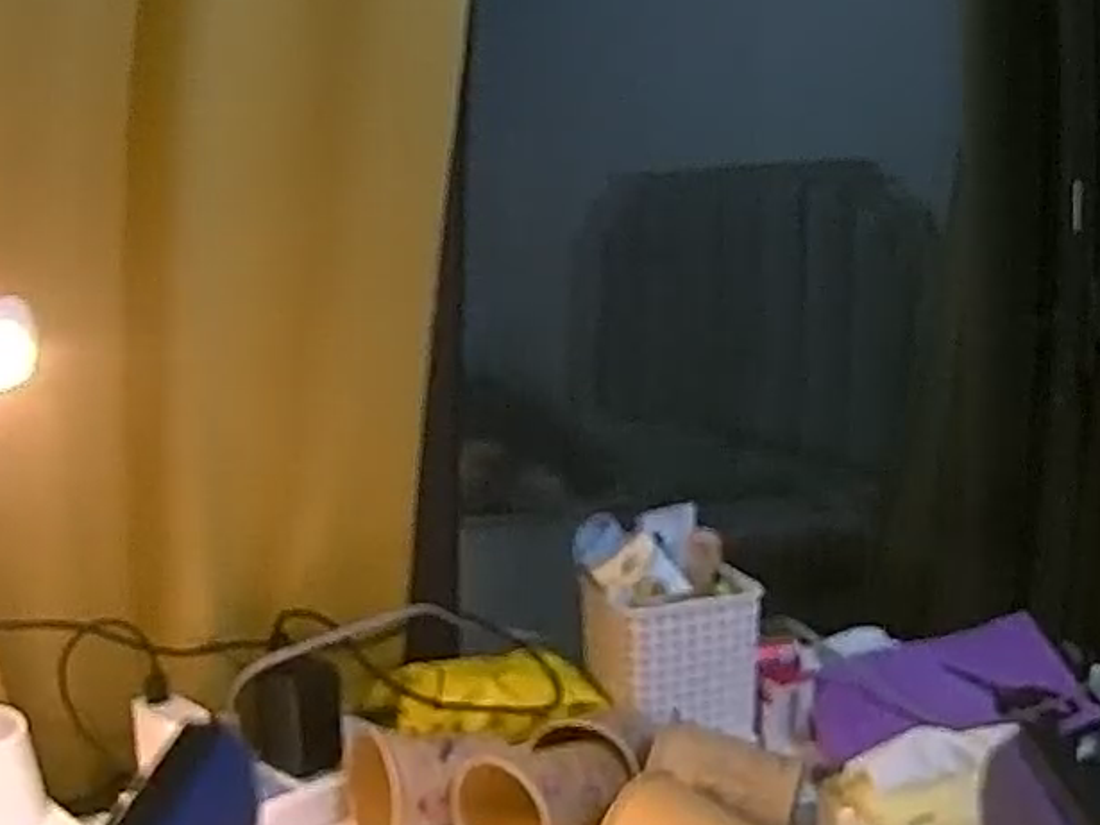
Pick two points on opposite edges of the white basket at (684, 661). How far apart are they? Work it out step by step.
True size ≈ 11.4 cm
Opposite edges: (584, 645), (755, 654)
Size in the image = sqrt((755 - 584)^2 + (654 - 645)^2) = 171 px
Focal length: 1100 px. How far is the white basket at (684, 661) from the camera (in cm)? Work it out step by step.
Distance from the camera = focal length * true size / size in the image = 1100 * 11.4 / 171 = 73.3 cm
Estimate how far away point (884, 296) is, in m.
1.191
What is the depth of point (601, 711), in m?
0.657
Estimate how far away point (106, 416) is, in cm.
57.9
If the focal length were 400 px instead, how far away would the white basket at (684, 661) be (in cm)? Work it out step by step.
Distance from the camera = focal length * true size / size in the image = 400 * 11.4 / 171 = 26.7 cm
